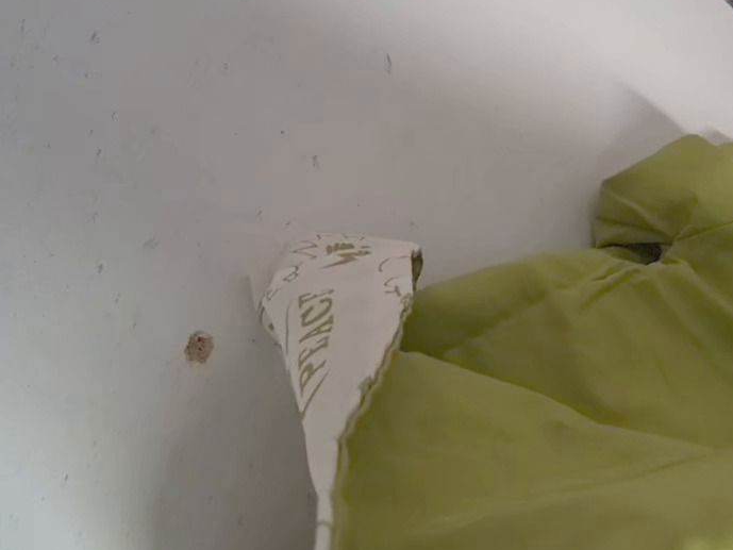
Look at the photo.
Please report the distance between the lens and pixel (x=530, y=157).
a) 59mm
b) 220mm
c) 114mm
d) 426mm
d

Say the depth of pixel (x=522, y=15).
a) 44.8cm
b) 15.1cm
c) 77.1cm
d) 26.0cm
a

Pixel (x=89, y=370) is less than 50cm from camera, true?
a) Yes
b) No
a

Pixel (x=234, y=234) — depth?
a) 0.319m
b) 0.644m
a

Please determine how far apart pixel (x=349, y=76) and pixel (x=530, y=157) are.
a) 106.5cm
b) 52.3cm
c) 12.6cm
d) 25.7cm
c

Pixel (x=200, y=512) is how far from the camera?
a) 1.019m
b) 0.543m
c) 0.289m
c

